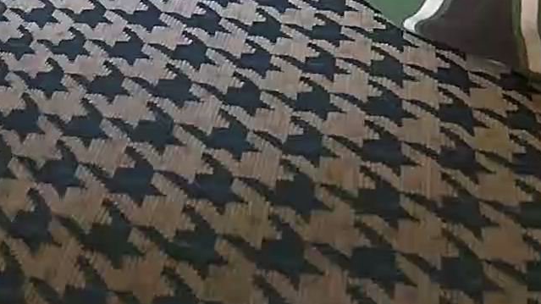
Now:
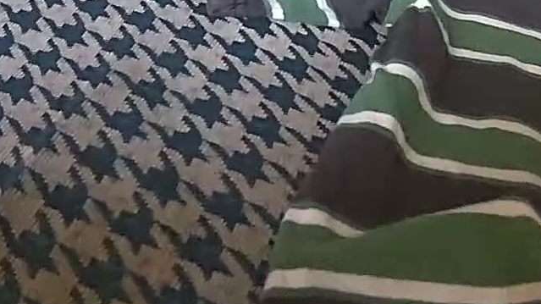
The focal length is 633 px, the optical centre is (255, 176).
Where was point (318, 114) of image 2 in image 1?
[184, 25]
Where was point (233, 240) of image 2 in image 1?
[90, 156]
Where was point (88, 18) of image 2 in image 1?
out of view
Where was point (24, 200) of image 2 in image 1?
out of view
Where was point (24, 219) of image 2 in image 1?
out of view
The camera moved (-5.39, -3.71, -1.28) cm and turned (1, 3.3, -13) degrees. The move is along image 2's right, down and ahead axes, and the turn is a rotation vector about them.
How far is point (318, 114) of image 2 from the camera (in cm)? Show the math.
In image 1: (184, 25)
Lens distortion: small
With the camera's turn undone = (184, 25) rotated by (-1, -3.3, 13) degrees = (182, 19)
Shift in x = 182 − 318 = -136 px
Pixels from centre = 182 − 255 = -73 px
Depth = (focal length × move right − pixels from centre × move ahead) ÷ shift = (633 × (-5.39) − (-73) × (-1.28)) ÷ (-136) = (-3411.87 − 93.44) ÷ (-136) = -3505.31 ÷ (-136) = 25.8 cm
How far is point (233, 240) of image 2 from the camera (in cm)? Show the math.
In image 1: (90, 156)
Lens distortion: small
With the camera's turn undone = (90, 156) rotated by (-1, -3.3, 13) degrees = (59, 125)
Shift in x = 59 − 233 = -174 px
Pixels from centre = 59 − 255 = -196 px
Depth = (focal length × move right − pixels from centre × move ahead) ÷ shift = (633 × (-5.39) − (-196) × (-1.28)) ÷ (-174) = (-3411.87 − 250.88) ÷ (-174) = -3662.75 ÷ (-174) = 21.1 cm
